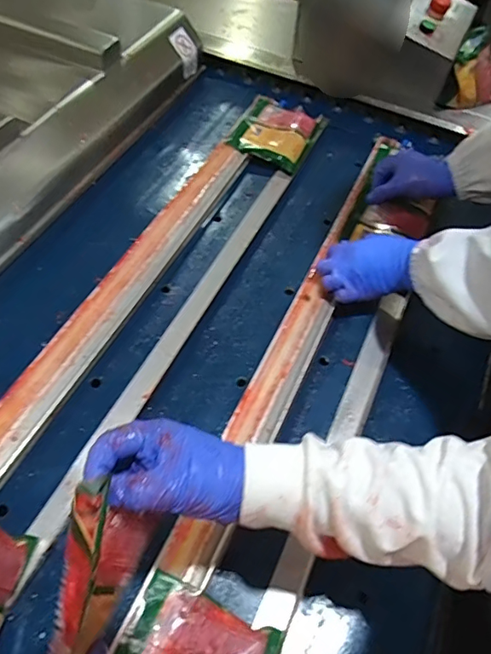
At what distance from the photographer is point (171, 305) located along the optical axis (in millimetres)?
680

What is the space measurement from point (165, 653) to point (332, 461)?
240 millimetres

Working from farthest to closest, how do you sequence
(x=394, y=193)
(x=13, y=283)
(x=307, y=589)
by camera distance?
1. (x=394, y=193)
2. (x=13, y=283)
3. (x=307, y=589)

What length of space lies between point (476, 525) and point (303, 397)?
29.5 centimetres

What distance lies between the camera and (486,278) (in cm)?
48.8

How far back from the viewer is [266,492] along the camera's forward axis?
345 mm

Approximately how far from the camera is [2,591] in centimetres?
44.2

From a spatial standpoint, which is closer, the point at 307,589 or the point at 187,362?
the point at 307,589

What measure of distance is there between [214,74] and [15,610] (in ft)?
3.197

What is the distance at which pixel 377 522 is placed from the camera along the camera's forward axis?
344 millimetres

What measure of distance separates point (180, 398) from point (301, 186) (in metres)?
0.426

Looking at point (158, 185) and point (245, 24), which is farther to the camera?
point (245, 24)

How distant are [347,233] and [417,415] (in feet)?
0.960

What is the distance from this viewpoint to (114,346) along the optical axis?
0.622m

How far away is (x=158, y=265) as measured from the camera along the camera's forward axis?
686 millimetres

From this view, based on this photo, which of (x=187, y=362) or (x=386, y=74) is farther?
(x=386, y=74)

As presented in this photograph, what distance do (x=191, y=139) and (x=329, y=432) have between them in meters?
0.589

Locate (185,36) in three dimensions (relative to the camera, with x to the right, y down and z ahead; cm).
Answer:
(-11.2, -54.4, 94.2)

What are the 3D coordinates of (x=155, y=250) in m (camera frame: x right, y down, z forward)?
(-0.124, -0.105, 0.696)

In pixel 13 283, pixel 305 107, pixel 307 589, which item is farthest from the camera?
pixel 305 107

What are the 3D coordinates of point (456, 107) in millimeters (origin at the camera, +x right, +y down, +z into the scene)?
(392, -407, 935)

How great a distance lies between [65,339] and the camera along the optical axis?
1.974 feet

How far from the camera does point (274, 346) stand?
24.72 inches
